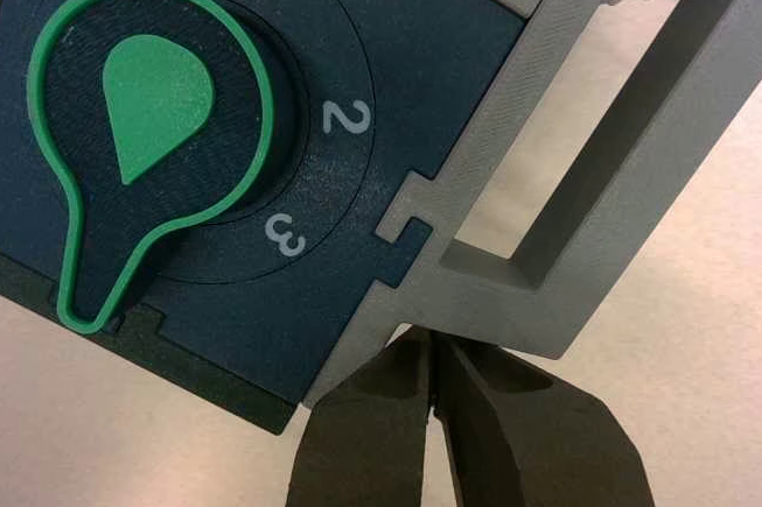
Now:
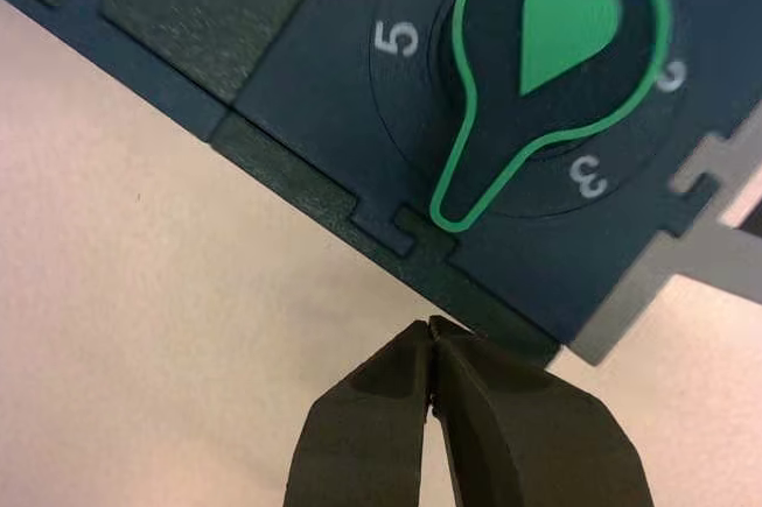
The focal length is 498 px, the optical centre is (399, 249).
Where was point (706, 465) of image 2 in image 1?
[739, 320]
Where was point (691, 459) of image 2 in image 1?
[723, 314]
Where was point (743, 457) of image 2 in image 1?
out of view
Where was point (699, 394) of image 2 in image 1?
[733, 242]
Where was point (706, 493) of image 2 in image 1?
[739, 350]
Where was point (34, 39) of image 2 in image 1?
out of view
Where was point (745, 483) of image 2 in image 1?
out of view
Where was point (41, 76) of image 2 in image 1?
out of view
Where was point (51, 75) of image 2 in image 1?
out of view
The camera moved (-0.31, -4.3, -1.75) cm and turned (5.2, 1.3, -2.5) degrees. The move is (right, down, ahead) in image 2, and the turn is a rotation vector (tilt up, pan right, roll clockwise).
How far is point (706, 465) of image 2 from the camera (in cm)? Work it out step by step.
In image 1: (739, 320)
Lens distortion: small
Without the rotation = (739, 320) rotated by (-5.2, -1.3, 2.5) degrees = (724, 380)
Parallax in y = 380 - 465 = -85 px
Pixels from centre = 380 - 249 = 131 px
Depth = (focal length × move down - pixels from centre × move ahead) / parallax = (498 × (-4.3) - 131 × (-1.75)) / (-85) = (-2141.4 - (-229.25)) / (-85) = -1912.15 / (-85) = 22.5 cm
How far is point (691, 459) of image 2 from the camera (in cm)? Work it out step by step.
In image 1: (723, 314)
Lens distortion: small
Without the rotation = (723, 314) rotated by (-5.2, -1.3, 2.5) degrees = (708, 373)
Parallax in y = 373 - 459 = -86 px
Pixels from centre = 373 - 249 = 124 px
Depth = (focal length × move down - pixels from centre × move ahead) / parallax = (498 × (-4.3) - 124 × (-1.75)) / (-86) = (-2141.4 - (-217)) / (-86) = -1924.4 / (-86) = 22.4 cm
